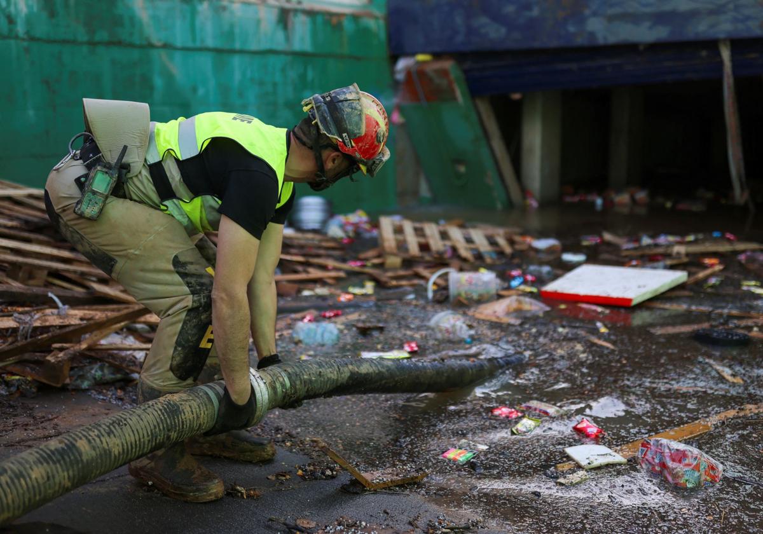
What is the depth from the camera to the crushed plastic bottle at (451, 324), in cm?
545.7
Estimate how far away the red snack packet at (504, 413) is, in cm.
394.3
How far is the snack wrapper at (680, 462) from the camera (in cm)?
314.3
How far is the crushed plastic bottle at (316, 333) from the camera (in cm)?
523.4
